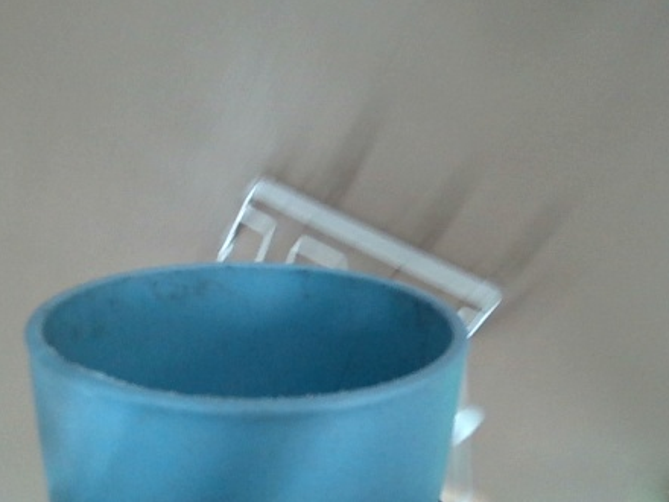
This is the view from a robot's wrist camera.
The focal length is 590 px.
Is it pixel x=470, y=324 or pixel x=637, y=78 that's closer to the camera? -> pixel x=637, y=78
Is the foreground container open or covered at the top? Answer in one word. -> Open
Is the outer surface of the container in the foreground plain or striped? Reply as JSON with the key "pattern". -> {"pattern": "plain"}
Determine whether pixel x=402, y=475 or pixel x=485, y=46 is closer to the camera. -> pixel x=402, y=475
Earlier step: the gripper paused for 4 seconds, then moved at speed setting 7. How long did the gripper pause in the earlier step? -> The gripper paused for 4 seconds.
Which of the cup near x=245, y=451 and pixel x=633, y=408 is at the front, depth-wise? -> cup near x=245, y=451
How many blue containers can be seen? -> Just one
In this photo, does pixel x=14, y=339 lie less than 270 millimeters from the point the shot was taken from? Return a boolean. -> False
